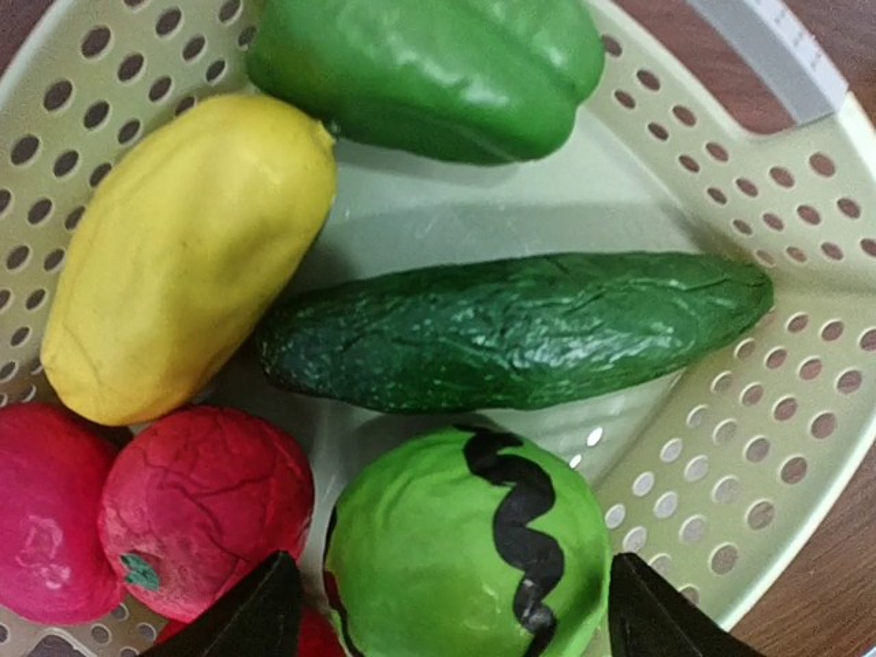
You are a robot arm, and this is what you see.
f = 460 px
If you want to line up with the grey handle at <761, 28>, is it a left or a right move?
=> right
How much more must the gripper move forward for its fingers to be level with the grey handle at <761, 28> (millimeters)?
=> 26 millimeters
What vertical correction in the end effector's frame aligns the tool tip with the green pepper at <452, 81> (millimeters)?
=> up: 101 millimeters
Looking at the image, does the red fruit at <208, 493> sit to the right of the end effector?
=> nope
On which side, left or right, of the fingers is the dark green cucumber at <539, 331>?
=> right
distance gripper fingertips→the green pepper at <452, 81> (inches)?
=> 4.3 inches
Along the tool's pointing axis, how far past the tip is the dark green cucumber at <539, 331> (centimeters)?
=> 3.9 centimeters
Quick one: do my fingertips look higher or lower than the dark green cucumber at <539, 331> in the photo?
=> lower
